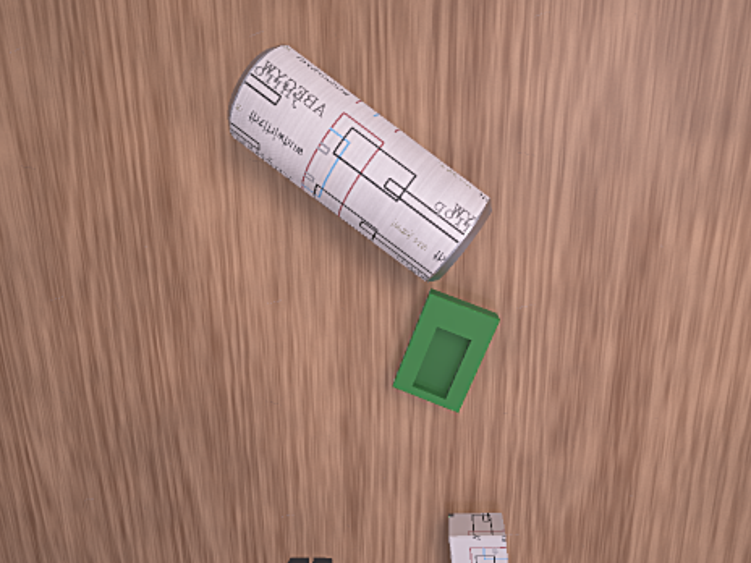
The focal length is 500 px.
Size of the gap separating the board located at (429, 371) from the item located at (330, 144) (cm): 1
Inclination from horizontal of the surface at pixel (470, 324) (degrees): 0
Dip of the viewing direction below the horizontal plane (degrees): 78
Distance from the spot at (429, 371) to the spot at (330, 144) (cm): 14
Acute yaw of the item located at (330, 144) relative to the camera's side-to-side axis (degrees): 36
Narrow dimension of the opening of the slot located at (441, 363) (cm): 2
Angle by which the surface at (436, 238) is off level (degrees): 8
